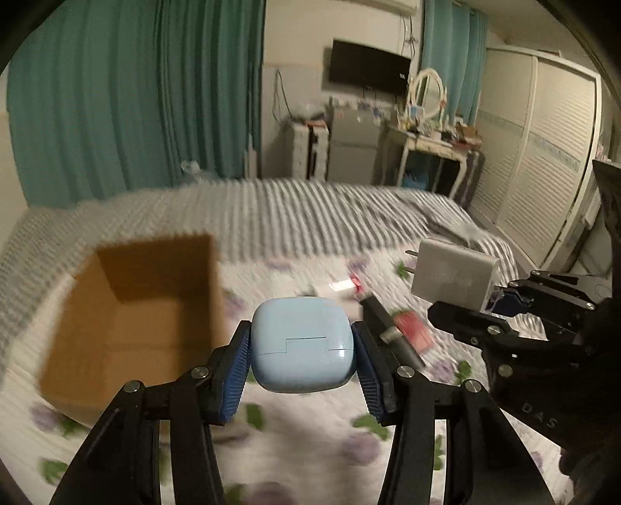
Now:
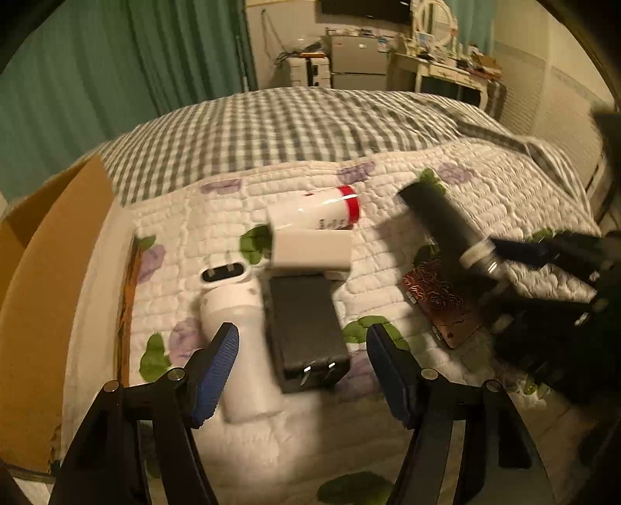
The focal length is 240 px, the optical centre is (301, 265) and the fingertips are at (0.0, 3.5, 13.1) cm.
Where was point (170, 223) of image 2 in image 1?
[245, 285]
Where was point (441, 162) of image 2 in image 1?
[411, 257]
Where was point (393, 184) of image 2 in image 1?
[379, 274]
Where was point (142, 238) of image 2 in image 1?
[225, 292]
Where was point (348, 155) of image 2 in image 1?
[354, 252]
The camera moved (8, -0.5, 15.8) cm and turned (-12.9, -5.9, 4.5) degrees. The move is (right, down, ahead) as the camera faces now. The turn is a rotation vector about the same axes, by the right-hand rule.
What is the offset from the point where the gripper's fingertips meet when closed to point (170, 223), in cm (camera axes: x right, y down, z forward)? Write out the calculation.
Match in image 1: (245, 285)
Lens distortion: too large to triangulate
Depth by eye ≈ 20.7 cm
Right of the camera ≈ -12.9 cm
Down from the camera ≈ -4.1 cm
Offset = (right, down, depth) - fingertips = (-12.9, -4.1, 20.7) - (0.0, 3.5, 13.1) = (-12.9, -7.6, 7.6) cm
Between the fingers? no
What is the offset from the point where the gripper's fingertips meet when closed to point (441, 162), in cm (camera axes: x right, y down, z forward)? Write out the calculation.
Match in image 1: (411, 257)
Lens distortion: too large to triangulate
Depth by eye ≈ 22.6 cm
Right of the camera ≈ 16.4 cm
Down from the camera ≈ -12.0 cm
Offset = (right, down, depth) - fingertips = (16.4, -12.0, 22.6) - (0.0, 3.5, 13.1) = (16.4, -15.5, 9.5) cm
Between the fingers? no
